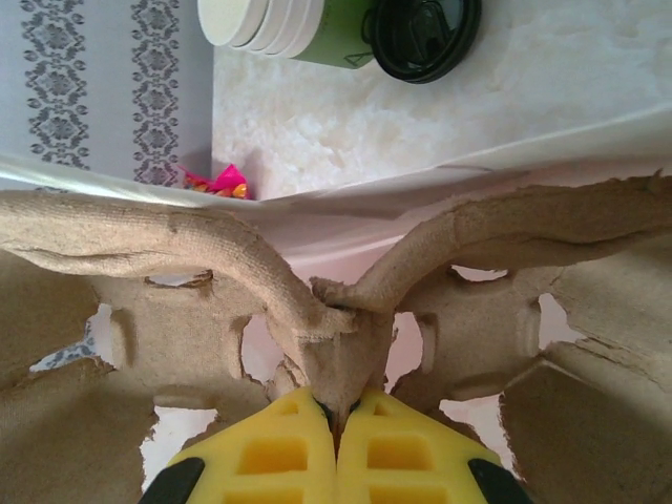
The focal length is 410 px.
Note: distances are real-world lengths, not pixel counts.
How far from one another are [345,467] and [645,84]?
295 millimetres

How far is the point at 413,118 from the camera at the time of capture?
374 millimetres

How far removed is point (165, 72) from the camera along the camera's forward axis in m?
0.655

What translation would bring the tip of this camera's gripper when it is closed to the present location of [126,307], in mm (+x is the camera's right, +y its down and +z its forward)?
(-57, -22, 17)

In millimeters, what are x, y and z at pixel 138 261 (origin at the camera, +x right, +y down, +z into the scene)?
(-39, 1, 82)

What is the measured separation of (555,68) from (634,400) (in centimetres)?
25.5

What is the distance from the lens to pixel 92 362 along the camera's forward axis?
116 mm

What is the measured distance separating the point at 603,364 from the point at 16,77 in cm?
70.1

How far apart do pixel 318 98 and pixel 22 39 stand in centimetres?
40.6

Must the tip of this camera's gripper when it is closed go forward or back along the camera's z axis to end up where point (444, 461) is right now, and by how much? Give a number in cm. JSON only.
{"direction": "back", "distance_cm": 3.1}

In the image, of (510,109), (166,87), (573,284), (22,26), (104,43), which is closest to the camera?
(573,284)

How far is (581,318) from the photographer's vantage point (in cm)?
11.0

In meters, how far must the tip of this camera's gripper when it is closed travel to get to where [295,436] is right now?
0.025

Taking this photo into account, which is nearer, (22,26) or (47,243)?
(47,243)

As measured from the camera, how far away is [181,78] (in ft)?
2.209

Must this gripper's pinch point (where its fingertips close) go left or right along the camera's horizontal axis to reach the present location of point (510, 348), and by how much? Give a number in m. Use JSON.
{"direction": "right", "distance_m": 0.048}

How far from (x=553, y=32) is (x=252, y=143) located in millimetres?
402

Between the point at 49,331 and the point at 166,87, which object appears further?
the point at 166,87

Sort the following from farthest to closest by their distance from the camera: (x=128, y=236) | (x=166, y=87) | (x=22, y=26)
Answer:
(x=166, y=87) > (x=22, y=26) > (x=128, y=236)

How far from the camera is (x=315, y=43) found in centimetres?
33.2

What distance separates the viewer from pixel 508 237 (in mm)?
84

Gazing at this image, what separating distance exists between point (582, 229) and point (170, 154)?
705mm

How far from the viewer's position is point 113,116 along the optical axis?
61.9 centimetres

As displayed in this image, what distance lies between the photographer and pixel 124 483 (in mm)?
118

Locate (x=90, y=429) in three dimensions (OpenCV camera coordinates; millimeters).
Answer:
(-70, 49, 116)

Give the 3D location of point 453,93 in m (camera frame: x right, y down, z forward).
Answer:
(0.097, -0.135, 0.342)

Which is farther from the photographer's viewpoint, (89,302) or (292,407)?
(89,302)
